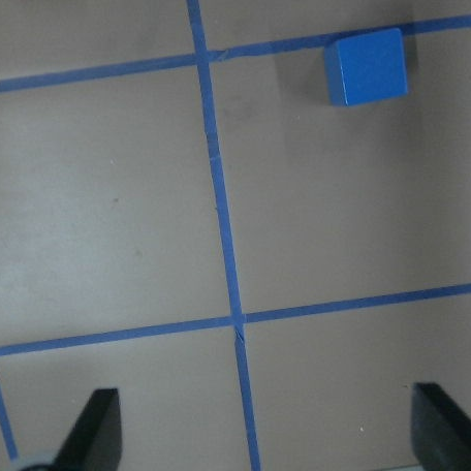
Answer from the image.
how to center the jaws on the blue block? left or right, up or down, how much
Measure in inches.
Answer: The move is 3.6 inches right and 6.2 inches up.
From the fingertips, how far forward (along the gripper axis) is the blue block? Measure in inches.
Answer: The blue block is 8.5 inches ahead.
